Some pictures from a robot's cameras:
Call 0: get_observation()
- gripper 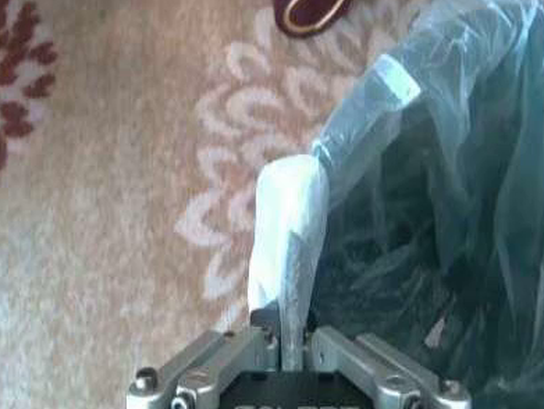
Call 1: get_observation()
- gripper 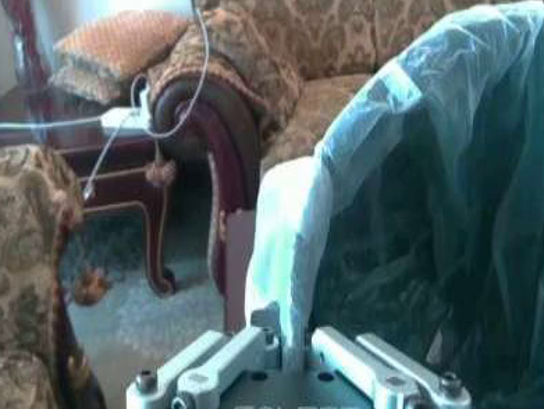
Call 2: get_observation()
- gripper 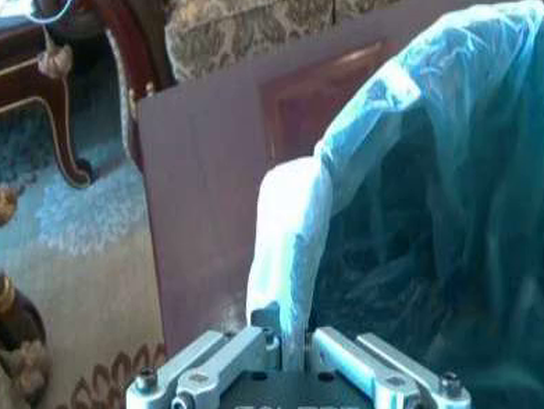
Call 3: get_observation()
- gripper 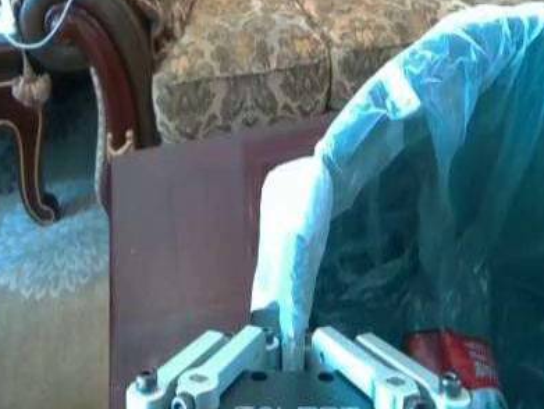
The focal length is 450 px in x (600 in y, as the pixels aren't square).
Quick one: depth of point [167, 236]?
73.6 cm.
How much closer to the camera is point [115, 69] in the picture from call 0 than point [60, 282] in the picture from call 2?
78.4 cm.
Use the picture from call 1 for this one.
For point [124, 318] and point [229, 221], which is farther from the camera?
Point [124, 318].
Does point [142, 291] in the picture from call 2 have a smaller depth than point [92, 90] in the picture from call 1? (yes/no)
Yes.
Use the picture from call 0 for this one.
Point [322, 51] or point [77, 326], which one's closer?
Point [77, 326].
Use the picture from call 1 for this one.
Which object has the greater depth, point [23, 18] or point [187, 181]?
Point [23, 18].
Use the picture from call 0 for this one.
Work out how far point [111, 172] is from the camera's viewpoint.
50.1 cm.
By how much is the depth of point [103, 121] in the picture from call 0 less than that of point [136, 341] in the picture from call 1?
97.9 cm.
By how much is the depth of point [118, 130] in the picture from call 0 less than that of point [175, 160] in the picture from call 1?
92.8 cm.
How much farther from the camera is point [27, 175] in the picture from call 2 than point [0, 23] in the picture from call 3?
45.5 cm.
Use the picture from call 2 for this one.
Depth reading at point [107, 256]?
136.9 cm.
